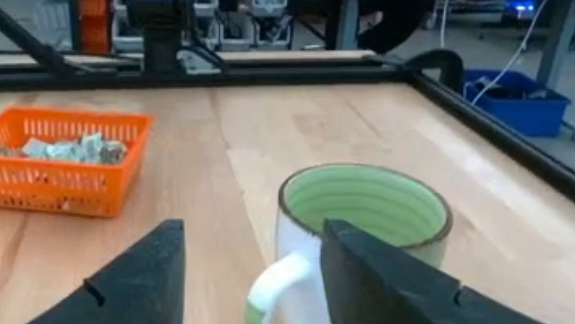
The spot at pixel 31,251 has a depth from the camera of 38 cm.
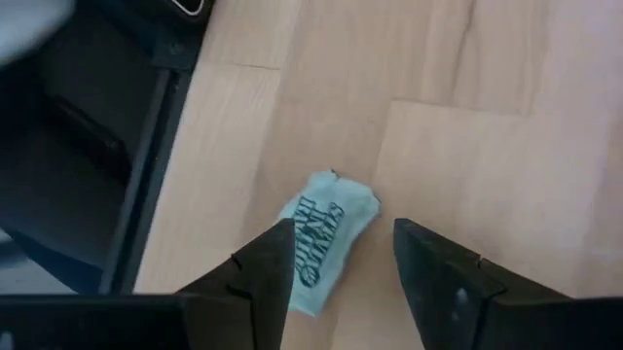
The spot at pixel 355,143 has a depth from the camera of 12 cm.
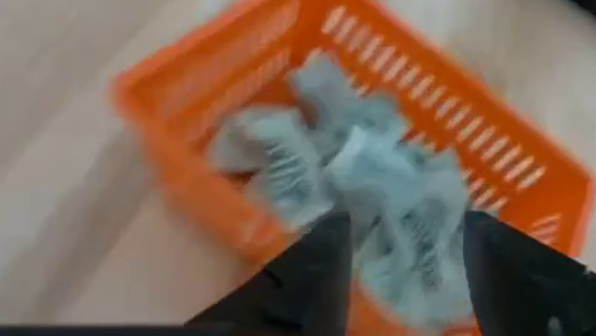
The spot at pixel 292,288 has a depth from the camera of 7 cm.
